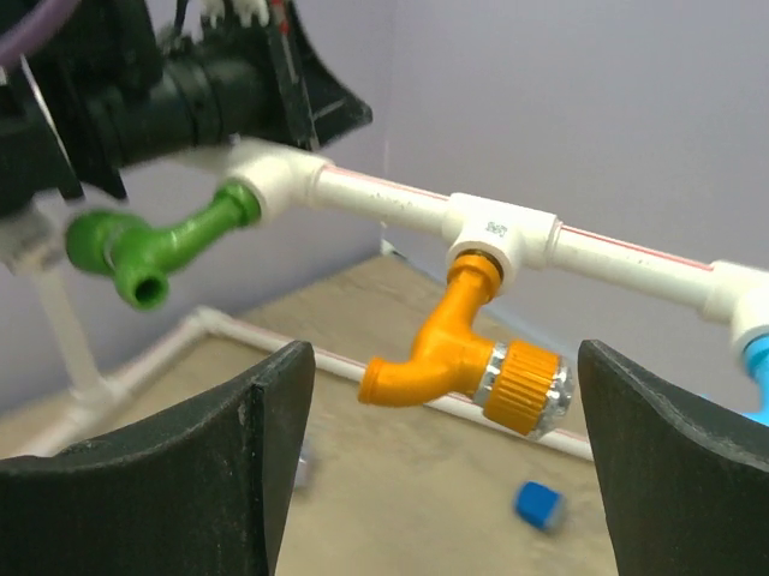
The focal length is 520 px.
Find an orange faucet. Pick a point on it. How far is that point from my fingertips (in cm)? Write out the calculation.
Where the fingertips would meet: at (446, 350), depth ≈ 15.0 cm
Orange faucet: at (511, 375), depth ≈ 21.3 cm
Forward = object depth - fingertip depth = 21.3 - 15.0 = 6.3 cm
Right of the fingertips ≈ 2.6 cm
Down from the fingertips ≈ 1.7 cm
Distance = √(forward² + right² + down²) = √(6.3² + 2.6² + 1.7²) = 7.0 cm
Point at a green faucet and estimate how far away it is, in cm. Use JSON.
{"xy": [125, 251], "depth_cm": 25.5}
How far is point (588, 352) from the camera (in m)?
0.14
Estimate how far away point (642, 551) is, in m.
0.10
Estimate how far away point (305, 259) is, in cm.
88.1
